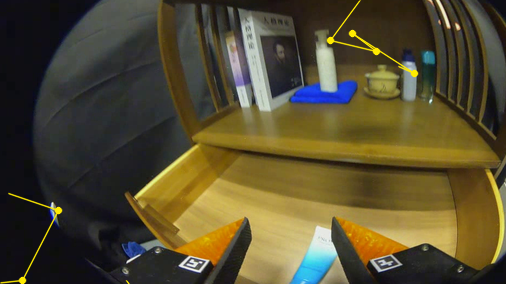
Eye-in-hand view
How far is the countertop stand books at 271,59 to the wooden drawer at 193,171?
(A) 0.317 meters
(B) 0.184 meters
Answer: A
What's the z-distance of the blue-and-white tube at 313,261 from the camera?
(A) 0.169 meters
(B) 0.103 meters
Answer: A
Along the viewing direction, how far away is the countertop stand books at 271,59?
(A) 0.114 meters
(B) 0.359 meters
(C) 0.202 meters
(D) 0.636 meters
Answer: B
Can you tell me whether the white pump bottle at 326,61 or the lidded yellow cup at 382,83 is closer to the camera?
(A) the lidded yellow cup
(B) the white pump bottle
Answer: A
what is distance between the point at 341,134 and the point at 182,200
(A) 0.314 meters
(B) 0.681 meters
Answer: A
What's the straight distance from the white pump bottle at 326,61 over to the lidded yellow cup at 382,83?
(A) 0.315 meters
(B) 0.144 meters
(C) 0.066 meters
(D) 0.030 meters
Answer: B
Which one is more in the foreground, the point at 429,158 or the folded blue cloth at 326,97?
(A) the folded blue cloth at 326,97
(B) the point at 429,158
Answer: B
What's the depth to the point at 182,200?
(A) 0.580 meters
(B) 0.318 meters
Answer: B
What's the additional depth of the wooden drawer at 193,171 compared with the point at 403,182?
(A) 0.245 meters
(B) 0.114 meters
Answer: B
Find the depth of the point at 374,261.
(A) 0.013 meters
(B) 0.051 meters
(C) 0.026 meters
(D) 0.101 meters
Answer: B
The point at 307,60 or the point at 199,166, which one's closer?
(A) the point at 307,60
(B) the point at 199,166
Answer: B
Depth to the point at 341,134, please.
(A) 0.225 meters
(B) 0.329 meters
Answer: A
